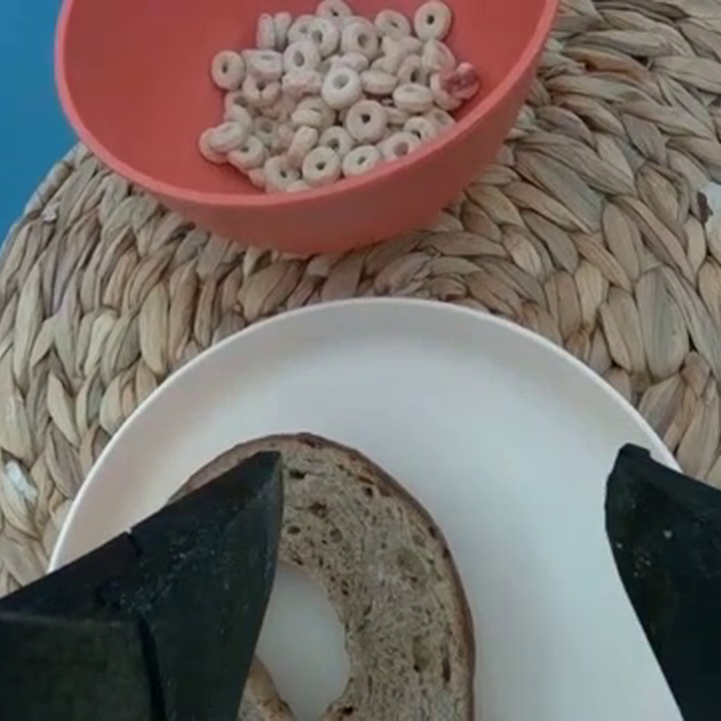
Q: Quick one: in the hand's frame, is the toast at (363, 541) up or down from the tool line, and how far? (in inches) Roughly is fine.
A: Down by 2 in.
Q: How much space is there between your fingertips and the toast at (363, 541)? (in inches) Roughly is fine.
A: 3 in.
